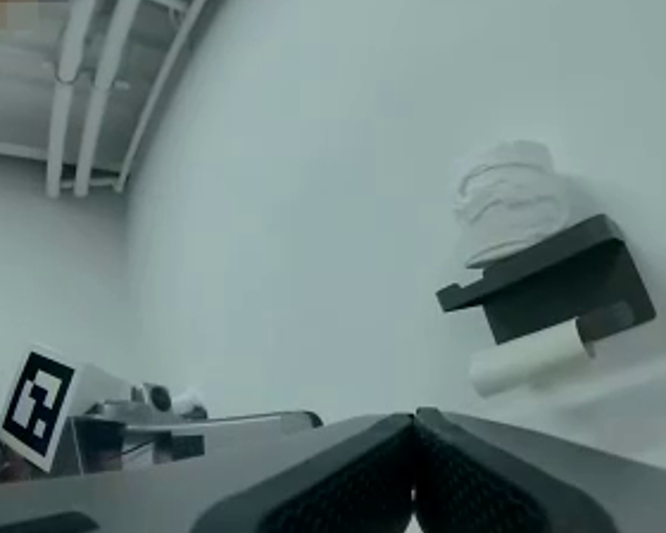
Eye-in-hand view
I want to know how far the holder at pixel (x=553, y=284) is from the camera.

~32 cm

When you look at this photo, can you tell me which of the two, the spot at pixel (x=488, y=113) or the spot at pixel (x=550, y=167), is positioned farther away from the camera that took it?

the spot at pixel (x=488, y=113)

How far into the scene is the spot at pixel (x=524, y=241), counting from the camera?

~27 cm

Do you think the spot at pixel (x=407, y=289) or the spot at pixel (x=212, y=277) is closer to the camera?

the spot at pixel (x=407, y=289)

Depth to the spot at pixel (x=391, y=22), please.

~51 cm

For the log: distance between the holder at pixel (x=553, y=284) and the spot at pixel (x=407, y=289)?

~20 cm

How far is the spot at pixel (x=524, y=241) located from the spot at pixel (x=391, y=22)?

~46 cm

